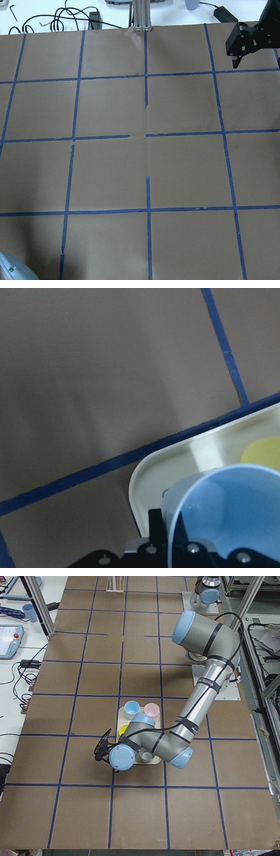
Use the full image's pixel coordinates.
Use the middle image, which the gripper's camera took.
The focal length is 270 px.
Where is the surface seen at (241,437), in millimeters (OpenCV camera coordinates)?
(94, 9, 250)

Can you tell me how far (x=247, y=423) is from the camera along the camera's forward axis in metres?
0.252

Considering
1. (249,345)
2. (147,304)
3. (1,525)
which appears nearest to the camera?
(1,525)

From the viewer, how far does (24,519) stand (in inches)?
8.47

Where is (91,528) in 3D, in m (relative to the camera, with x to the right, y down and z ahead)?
(-0.040, 0.082, 0.224)

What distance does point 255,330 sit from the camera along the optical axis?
0.849 feet

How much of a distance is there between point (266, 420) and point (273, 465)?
6.6 centimetres

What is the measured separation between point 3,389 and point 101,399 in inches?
2.97

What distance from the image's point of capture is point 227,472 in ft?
0.572

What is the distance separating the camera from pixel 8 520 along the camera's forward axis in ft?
0.699

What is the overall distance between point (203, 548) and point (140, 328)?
186 millimetres

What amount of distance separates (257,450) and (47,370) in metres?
0.187

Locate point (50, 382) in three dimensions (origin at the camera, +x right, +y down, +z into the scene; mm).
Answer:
(-72, -37, 221)

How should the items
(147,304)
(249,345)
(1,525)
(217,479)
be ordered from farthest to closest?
(249,345) → (147,304) → (1,525) → (217,479)

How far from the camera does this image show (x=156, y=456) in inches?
9.14

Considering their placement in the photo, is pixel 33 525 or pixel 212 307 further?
pixel 212 307

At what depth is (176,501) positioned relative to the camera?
0.144 meters

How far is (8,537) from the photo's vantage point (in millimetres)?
212

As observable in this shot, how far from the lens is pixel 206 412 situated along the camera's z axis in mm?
249

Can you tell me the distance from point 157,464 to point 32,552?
0.396 feet

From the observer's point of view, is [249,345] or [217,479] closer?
[217,479]

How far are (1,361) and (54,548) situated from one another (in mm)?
152

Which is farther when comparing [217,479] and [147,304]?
[147,304]
